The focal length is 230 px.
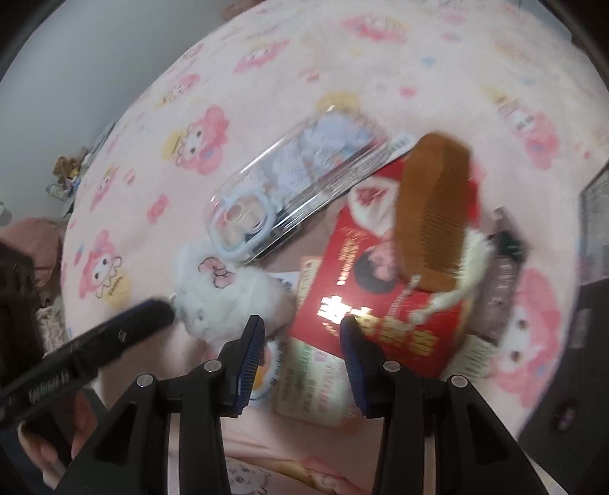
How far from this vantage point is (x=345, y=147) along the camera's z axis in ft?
0.495

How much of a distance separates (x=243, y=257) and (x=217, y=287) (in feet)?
0.092

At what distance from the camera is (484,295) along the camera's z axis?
0.103m

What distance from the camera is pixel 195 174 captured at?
21.1cm

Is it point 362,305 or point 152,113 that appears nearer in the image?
point 362,305

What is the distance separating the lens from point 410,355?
11.1 centimetres

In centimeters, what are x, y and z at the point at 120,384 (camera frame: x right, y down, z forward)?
(-19.2, 13.1, 16.5)

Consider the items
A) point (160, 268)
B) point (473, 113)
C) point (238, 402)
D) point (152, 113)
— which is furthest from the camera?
point (152, 113)

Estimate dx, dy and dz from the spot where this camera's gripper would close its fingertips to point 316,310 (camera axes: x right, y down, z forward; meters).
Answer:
(0.007, -0.007, 0.007)

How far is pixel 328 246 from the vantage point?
0.145m

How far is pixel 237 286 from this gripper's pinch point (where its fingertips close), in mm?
45

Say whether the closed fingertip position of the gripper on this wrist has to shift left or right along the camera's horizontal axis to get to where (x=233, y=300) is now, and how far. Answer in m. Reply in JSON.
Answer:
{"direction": "left", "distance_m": 0.041}

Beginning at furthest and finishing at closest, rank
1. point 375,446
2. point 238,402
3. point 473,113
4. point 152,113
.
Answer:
point 152,113 > point 473,113 > point 375,446 > point 238,402

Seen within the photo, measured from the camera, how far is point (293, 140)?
0.170 meters

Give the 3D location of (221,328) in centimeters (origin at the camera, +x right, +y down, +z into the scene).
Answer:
(-4.9, 4.1, 13.2)

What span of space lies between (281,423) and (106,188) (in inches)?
15.20

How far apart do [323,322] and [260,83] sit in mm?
255

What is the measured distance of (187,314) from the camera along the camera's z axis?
0.140m

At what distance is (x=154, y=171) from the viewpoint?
0.752ft

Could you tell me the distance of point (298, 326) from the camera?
137mm

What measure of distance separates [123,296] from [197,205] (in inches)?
5.03

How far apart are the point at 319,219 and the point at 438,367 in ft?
0.396

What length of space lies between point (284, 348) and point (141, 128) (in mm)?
414

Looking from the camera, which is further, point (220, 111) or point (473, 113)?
point (220, 111)

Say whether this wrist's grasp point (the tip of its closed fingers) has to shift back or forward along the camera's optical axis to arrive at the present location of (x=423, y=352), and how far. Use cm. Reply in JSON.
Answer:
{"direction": "back", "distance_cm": 2.0}

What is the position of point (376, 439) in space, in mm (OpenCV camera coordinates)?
(45, 110, 107)

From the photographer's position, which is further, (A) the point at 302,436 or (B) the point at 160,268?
(B) the point at 160,268
